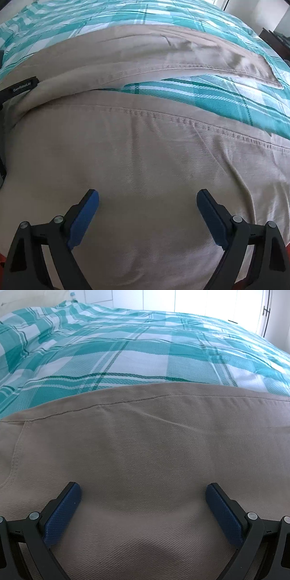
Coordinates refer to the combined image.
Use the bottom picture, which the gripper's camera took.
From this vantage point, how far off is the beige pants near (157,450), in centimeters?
11.0 cm
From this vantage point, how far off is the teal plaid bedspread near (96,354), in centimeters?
22.1 cm
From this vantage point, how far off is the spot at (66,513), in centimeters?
7.1 cm
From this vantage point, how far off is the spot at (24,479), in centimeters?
9.4 cm
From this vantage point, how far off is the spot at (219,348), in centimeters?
26.2 cm
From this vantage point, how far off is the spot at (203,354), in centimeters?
22.5 cm
